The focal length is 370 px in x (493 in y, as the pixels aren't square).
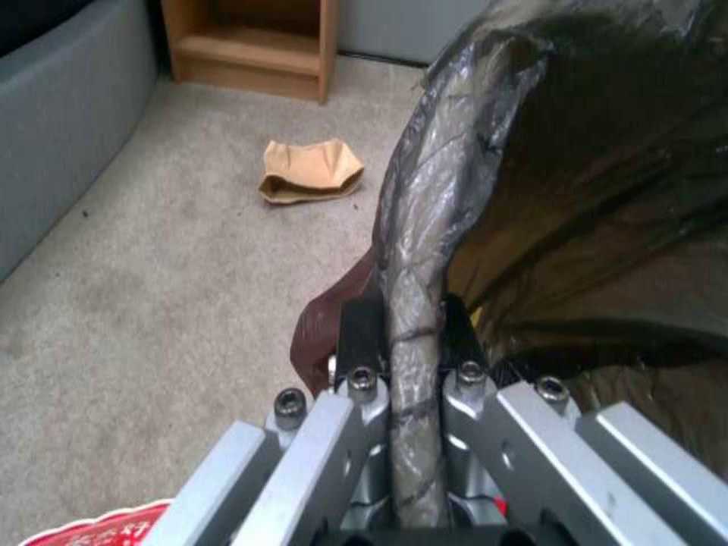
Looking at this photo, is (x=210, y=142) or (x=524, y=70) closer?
(x=524, y=70)

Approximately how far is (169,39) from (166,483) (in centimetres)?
83.6

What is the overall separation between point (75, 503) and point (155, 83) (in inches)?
31.63

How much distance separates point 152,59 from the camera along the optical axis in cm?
85.3

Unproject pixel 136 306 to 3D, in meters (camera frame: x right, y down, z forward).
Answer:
(-0.319, 0.030, 0.520)

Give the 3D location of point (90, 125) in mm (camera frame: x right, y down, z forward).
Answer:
(-481, -202, 649)

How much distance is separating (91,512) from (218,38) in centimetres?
93.4

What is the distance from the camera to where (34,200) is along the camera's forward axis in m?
0.547

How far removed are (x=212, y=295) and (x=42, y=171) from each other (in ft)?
0.969

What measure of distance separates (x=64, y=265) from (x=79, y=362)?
0.520ft

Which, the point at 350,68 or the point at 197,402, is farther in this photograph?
the point at 350,68

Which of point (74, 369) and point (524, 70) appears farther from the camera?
point (74, 369)

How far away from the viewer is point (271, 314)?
54.3 centimetres

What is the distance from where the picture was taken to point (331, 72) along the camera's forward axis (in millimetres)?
1115

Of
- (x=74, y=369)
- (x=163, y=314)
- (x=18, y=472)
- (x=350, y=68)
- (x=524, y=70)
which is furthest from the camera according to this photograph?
(x=350, y=68)

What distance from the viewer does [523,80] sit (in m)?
0.120

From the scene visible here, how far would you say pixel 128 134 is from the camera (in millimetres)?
762

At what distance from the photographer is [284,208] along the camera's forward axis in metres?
0.701

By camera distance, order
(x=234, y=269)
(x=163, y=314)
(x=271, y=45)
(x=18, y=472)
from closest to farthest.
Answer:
(x=18, y=472) → (x=163, y=314) → (x=234, y=269) → (x=271, y=45)

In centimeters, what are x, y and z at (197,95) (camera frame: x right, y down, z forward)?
(-41.5, -34.1, 92.5)

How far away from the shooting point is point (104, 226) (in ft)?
1.989

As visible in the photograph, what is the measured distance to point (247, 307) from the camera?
546 millimetres

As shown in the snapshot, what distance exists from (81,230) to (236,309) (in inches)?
11.28
